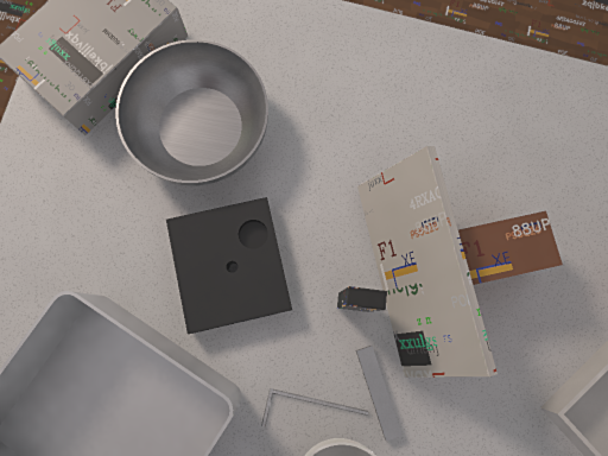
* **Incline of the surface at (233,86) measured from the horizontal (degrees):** 37°
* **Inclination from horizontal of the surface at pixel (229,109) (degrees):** 1°
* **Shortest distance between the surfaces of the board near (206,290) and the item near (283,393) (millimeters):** 54 mm
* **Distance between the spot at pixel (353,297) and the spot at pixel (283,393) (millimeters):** 115 mm
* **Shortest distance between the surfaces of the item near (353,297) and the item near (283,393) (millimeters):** 71 mm
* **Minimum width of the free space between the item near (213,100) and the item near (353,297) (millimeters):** 121 mm
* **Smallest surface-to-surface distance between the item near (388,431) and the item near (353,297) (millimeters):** 26 mm
